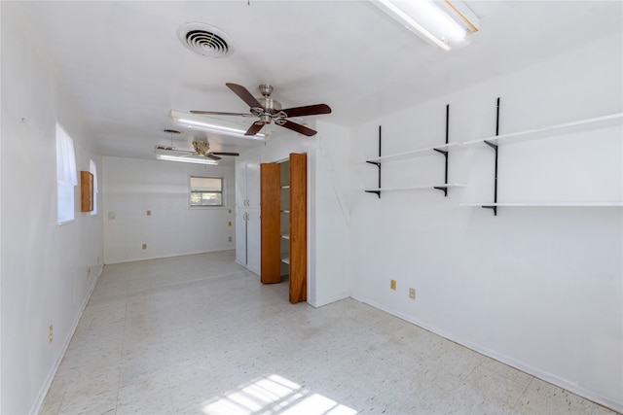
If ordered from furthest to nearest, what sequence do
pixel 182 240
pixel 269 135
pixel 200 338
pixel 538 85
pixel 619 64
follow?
pixel 182 240 → pixel 269 135 → pixel 200 338 → pixel 538 85 → pixel 619 64

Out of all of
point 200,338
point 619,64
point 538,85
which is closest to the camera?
point 619,64

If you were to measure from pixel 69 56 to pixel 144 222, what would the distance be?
16.3ft

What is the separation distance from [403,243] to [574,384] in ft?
5.34

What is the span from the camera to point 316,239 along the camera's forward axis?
131 inches

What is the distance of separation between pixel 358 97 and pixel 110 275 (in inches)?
206

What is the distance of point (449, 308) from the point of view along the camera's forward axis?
8.45 feet

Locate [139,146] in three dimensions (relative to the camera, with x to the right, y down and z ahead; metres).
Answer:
(-3.07, -1.10, 4.69)

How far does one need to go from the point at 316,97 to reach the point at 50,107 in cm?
218

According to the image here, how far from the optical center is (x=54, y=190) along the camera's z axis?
7.06ft

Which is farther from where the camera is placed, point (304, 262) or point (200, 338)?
point (304, 262)

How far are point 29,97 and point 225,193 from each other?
562 cm

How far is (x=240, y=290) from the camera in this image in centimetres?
399

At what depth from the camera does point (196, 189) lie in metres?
6.80

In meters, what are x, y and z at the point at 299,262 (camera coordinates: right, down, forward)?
(-0.16, 0.72, 3.40)

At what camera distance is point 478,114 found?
2.34 m

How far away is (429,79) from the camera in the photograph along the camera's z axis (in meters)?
2.21

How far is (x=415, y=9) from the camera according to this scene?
126 centimetres

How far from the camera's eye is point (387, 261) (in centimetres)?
315

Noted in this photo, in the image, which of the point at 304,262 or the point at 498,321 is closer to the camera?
the point at 498,321

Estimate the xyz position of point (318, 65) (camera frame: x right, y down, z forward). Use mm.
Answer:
(55, -1077, 1987)

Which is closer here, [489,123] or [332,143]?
[489,123]

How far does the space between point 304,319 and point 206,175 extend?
5.17 meters
